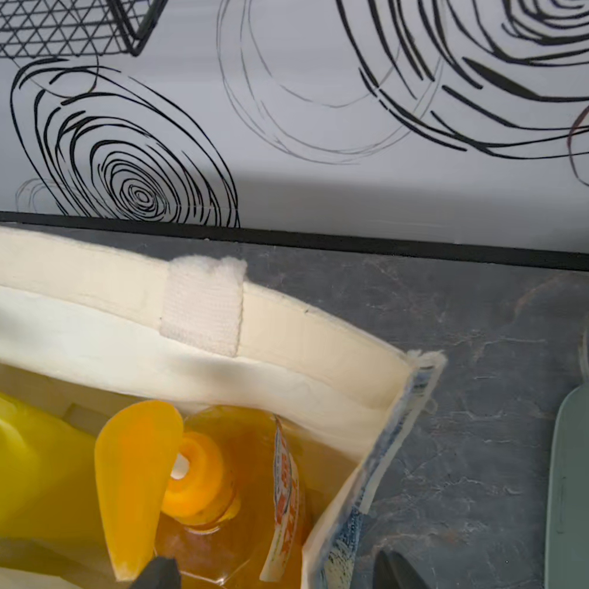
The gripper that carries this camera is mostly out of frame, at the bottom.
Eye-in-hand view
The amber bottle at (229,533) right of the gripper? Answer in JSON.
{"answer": false}
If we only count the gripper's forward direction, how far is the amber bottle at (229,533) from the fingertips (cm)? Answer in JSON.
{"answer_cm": 6.2}
